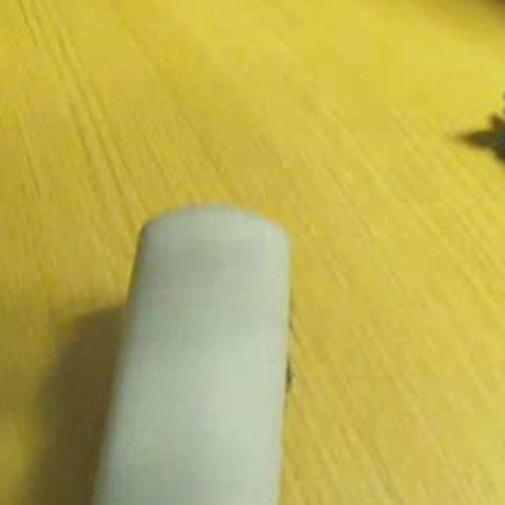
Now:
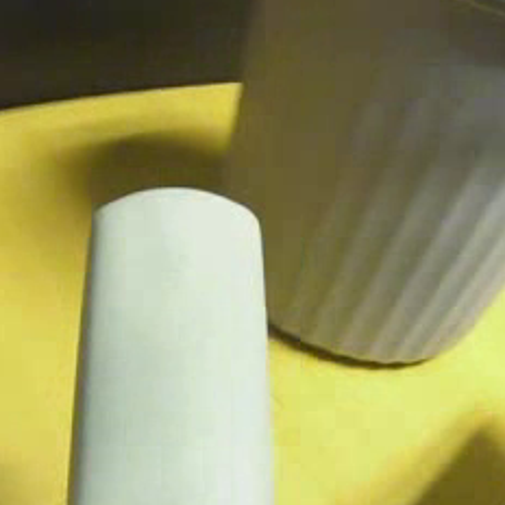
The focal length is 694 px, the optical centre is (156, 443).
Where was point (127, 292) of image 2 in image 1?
moved
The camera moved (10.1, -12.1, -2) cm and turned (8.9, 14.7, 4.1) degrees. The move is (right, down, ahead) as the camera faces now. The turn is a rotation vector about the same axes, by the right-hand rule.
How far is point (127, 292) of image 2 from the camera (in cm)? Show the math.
Same point in image 1: it moved, so can't triangulate
Estimated depth ~ 13.0 cm
